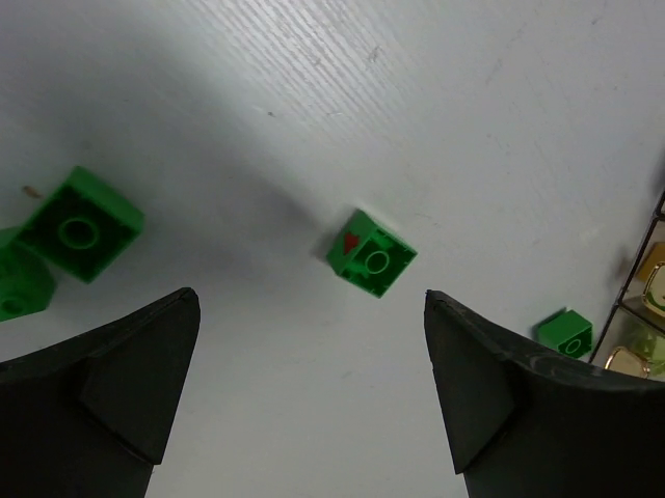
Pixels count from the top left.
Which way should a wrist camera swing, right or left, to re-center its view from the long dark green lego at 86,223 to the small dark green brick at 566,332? Right.
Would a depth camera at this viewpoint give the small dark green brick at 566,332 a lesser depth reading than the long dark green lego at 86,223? No.
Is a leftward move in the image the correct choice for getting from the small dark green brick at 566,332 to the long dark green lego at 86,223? Yes.
